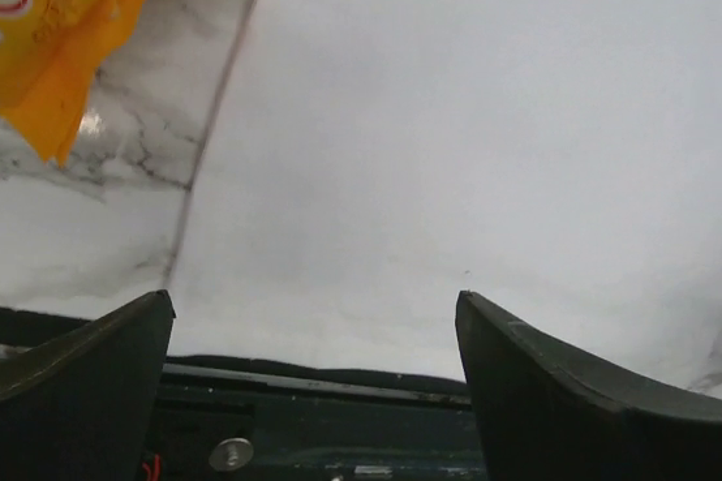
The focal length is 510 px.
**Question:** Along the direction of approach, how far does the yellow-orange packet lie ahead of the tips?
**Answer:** 3.0 inches

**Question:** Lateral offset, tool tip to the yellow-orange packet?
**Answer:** 3.6 inches to the left

